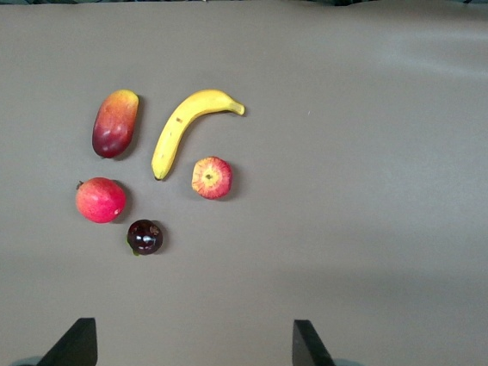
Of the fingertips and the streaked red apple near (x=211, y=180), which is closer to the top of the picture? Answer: the streaked red apple near (x=211, y=180)
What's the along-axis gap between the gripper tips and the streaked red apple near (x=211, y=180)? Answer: 36.7 cm
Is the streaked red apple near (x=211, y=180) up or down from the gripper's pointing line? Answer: up
